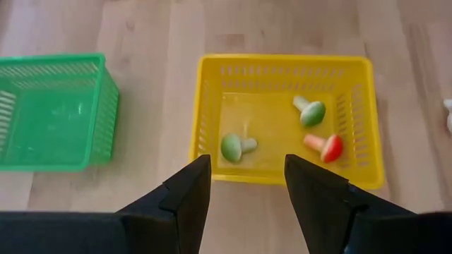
(1) Which direction, left or right, aligns the end effector with the yellow basket at (x=250, y=84)?
Solution: right
(2) The green-stemmed mushroom at (x=313, y=109) closer than 7 centimeters to the fingertips? (Y/N)
Solution: N
(3) Quick check: fingertips to the yellow basket at (x=250, y=84), along the approach axis, how far?
Solution: 14.7 centimeters
